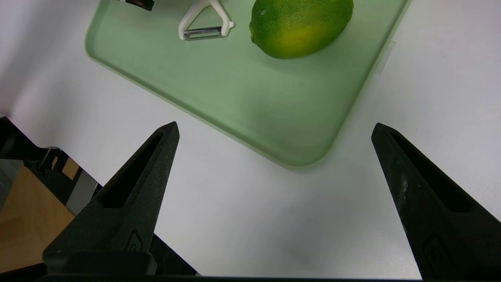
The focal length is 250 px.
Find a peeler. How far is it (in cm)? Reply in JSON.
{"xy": [216, 31], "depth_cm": 28.6}
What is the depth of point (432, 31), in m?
0.208
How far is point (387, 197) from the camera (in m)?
0.207
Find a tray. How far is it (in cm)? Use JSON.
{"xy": [275, 102], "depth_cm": 25.2}
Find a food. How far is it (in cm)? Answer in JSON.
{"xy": [296, 26], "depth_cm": 19.4}
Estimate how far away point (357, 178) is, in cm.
21.7
